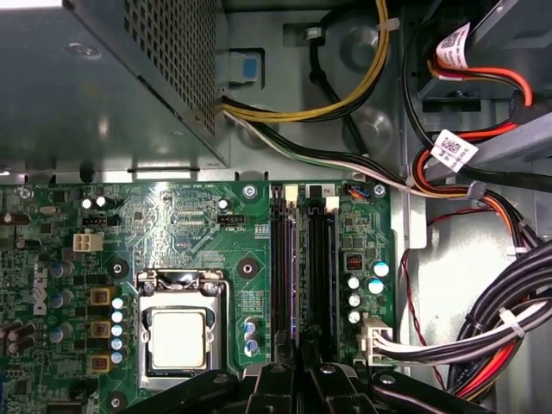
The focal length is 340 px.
The green motherboard at x=173, y=224 sits 7.7 inches from the camera.
Of the point at x=327, y=165 and the grey power-supply box at x=104, y=78, the one nearer the lens is the grey power-supply box at x=104, y=78.
The depth at the point at x=224, y=342 is 7.4 inches.
Between the point at x=370, y=361 and the point at x=132, y=259, the greater distance from the camera belongs to the point at x=132, y=259.
The z-distance from the camera to the point at x=175, y=196 is 7.7 inches.
The range from the camera to the point at x=40, y=266 is 7.8 inches.
In camera coordinates, the point at x=447, y=206 has a depth of 8.0 inches.
